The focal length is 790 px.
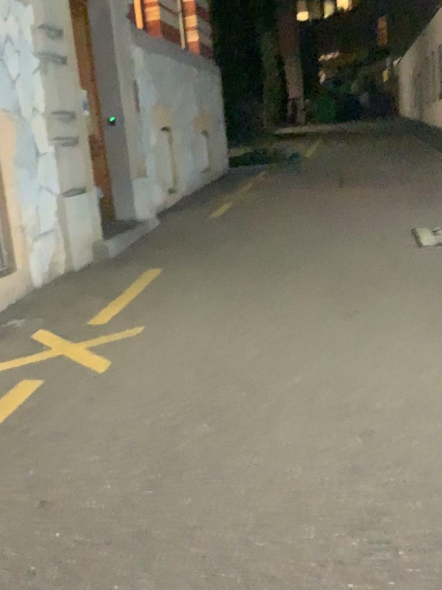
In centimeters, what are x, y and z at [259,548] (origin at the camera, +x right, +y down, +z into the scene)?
(13, 88, 270)

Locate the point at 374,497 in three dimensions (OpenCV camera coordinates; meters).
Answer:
(0.59, 0.77, 2.99)

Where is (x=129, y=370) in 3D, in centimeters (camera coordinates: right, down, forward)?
(-53, 45, 460)

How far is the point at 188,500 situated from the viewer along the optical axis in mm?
3084

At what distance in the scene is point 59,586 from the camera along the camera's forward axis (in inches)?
102

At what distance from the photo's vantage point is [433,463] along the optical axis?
10.6 feet

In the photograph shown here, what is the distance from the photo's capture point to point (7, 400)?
4295mm

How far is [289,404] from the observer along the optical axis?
156 inches

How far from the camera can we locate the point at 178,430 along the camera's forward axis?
3.77 metres

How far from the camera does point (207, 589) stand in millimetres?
2490

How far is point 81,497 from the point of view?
3.18 m

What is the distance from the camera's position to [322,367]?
4.45 metres
